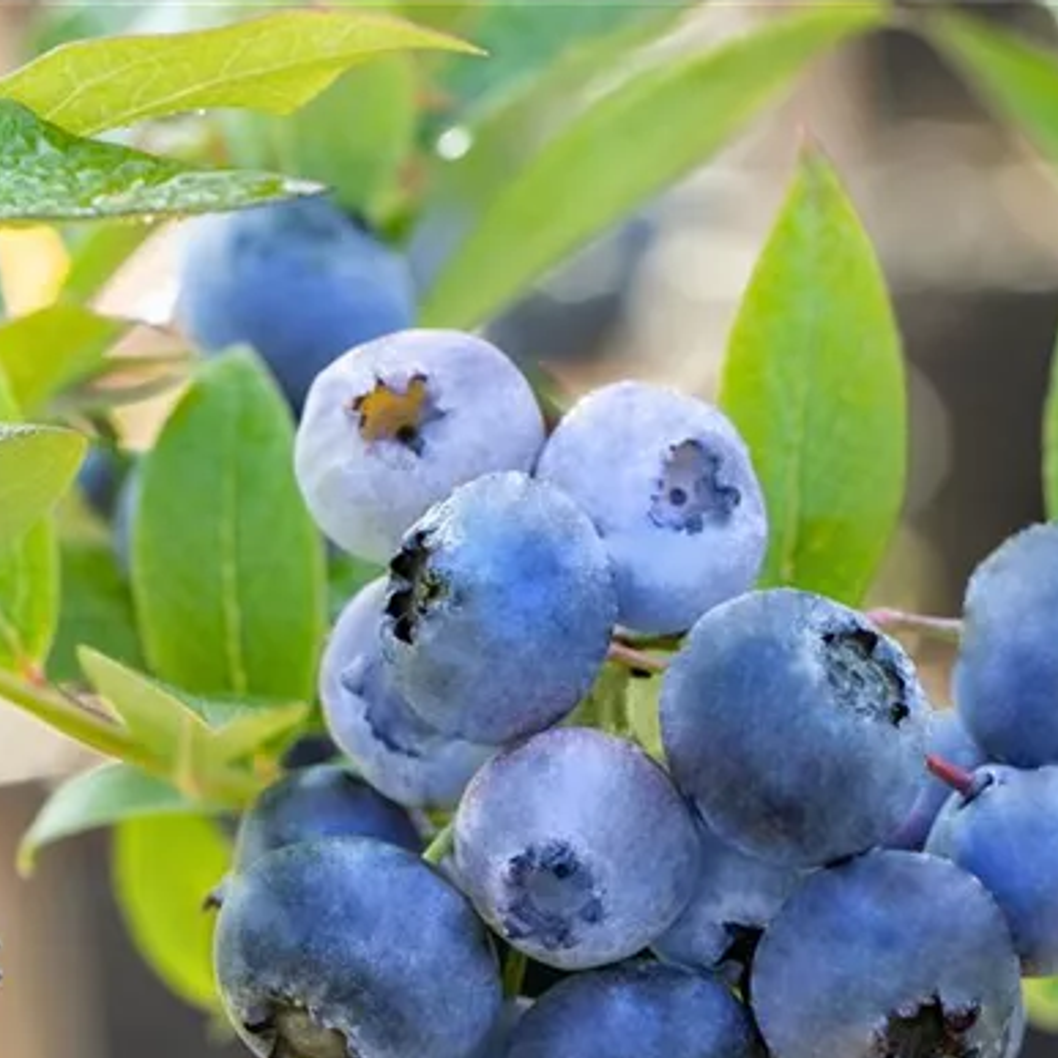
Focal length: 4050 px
Question: Say how far the blueberry @ (356, 969) is from the blueberry cluster @ (684, 865). Roughly is fine.
Answer: approximately 19 mm

Question: Guess how far the blueberry @ (356, 969) is from the lens. Roughly is fine.
Answer: approximately 224 mm

Question: Depth to the blueberry cluster @ (684, 865), please. Roughly is fine.
Answer: approximately 223 mm

